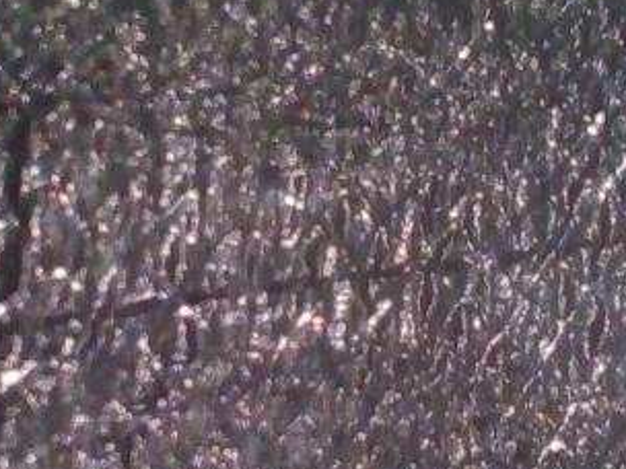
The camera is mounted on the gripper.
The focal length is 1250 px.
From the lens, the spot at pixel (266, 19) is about 21.2 cm away.
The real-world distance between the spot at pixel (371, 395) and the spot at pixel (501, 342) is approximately 2.6 cm.
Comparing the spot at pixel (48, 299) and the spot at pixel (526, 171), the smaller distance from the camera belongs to the spot at pixel (48, 299).
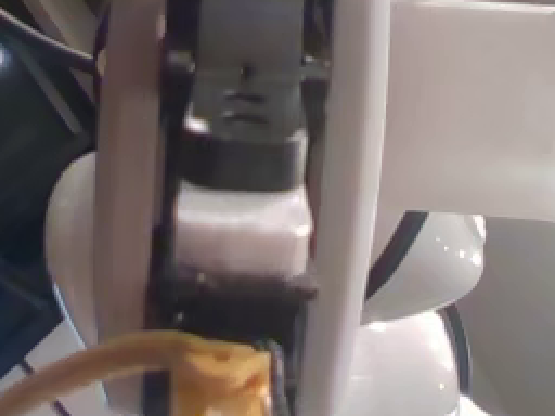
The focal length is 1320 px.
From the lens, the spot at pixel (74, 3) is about 255.9 cm away.
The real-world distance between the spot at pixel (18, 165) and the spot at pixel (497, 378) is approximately 123.2 cm.
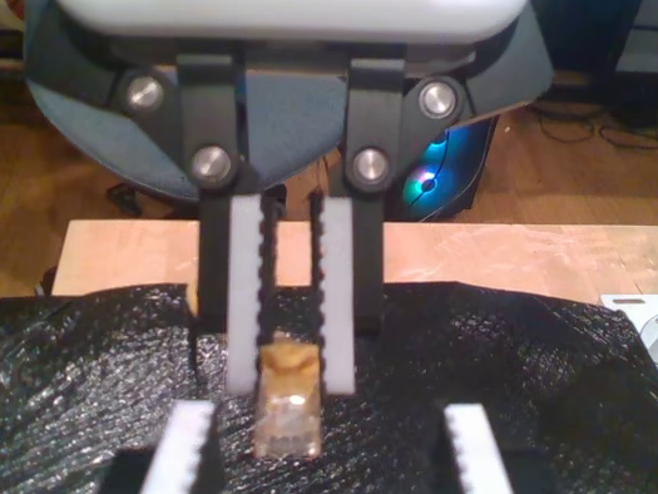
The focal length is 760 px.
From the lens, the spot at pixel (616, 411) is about 51.3 cm away.
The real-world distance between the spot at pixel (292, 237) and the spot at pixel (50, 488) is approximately 37.2 cm.
